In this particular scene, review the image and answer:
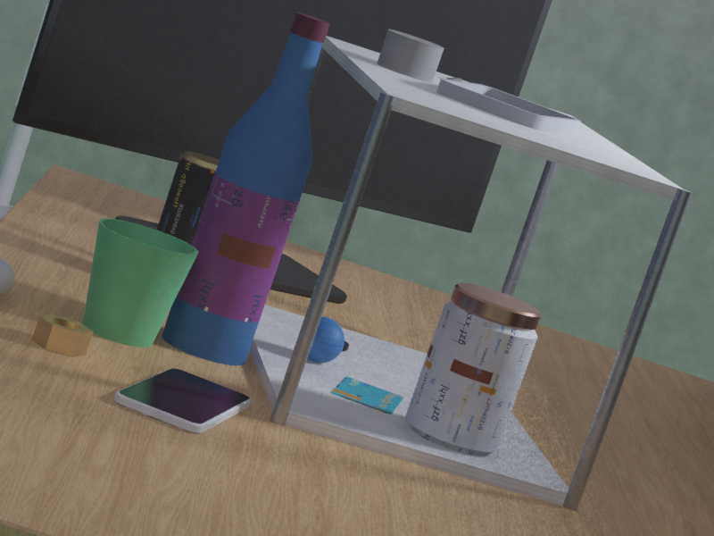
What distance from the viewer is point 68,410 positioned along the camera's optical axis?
1.69 metres

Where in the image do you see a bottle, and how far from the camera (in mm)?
(249, 211), 1975 mm

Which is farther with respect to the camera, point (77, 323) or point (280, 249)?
point (280, 249)

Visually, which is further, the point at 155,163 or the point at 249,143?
the point at 155,163

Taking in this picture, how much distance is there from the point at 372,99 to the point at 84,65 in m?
0.34

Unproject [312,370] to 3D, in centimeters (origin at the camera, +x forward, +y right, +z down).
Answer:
(204.6, -3.8, 8.9)

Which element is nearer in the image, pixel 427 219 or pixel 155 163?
pixel 427 219

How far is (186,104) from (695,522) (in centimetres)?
70.5

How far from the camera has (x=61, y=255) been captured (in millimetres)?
2226

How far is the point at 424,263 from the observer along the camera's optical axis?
5002 millimetres

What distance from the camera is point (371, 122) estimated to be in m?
1.82

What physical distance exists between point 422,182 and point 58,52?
1.531 ft

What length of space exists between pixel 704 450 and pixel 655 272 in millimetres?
513

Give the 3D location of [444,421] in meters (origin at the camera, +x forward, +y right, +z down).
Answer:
(1.917, 0.071, 0.125)

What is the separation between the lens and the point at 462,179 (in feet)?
8.49

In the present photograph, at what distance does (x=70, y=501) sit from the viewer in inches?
58.26

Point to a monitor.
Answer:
[231, 56]

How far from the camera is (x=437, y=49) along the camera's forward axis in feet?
6.79

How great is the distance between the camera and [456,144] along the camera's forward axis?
2.57 metres
